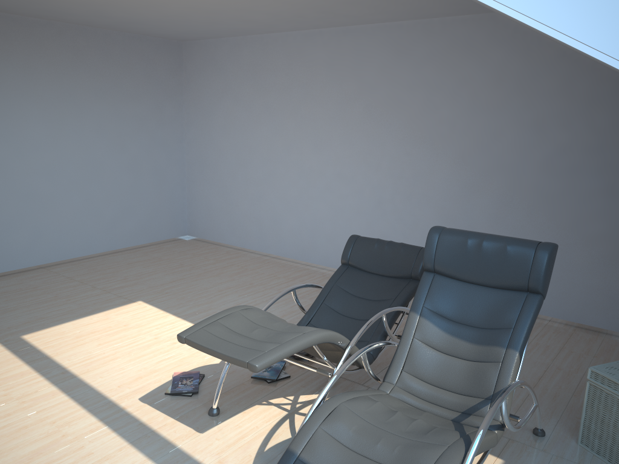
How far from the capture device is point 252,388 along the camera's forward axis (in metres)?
3.84

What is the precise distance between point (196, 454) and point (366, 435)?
1176 mm

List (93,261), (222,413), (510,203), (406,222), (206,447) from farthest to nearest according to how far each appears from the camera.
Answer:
(93,261), (406,222), (510,203), (222,413), (206,447)

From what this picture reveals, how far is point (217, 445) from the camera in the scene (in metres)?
3.16

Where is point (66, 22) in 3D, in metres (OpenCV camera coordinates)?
(-2.91, -2.50, 6.40)

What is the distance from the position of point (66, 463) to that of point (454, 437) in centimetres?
210

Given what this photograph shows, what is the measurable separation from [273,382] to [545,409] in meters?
1.89

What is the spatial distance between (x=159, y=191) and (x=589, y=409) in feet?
20.7

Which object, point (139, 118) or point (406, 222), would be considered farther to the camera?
point (139, 118)

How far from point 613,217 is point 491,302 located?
249 cm

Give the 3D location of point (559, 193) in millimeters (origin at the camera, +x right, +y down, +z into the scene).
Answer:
(2361, -368, 5063)

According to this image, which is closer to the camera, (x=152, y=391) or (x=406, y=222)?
(x=152, y=391)

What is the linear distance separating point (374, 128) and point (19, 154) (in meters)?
4.12

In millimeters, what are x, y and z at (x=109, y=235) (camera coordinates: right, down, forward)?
(-2729, 45, 7324)

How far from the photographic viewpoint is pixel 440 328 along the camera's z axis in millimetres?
3130

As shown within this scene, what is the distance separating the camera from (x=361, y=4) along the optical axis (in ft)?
16.3

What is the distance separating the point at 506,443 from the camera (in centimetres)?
326

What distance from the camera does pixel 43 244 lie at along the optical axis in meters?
6.60

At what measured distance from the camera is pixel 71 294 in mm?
5693

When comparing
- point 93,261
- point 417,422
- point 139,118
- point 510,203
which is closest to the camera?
point 417,422

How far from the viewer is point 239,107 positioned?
7345 mm

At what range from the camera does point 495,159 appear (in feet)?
17.6

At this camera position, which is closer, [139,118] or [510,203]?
[510,203]
